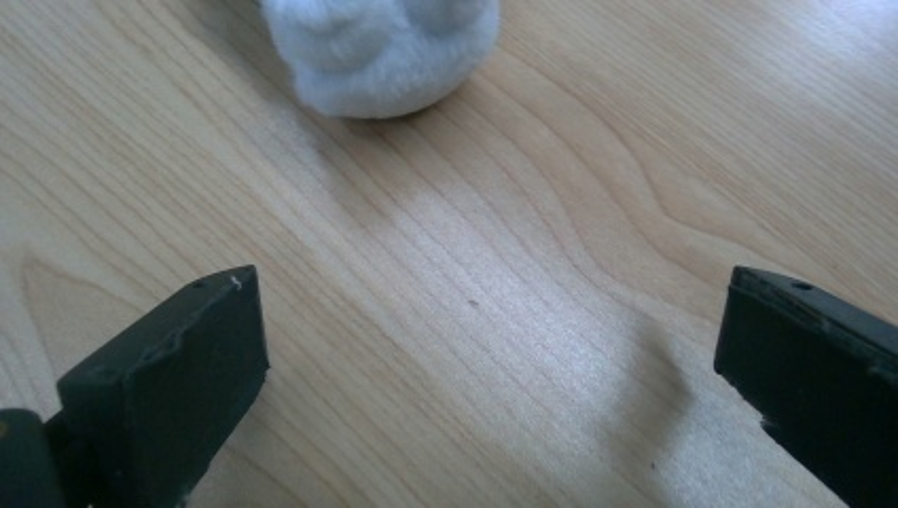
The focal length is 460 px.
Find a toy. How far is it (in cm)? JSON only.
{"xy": [382, 47], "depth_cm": 9.5}
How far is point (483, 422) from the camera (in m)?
0.101
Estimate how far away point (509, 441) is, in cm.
10.0
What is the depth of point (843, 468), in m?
0.063
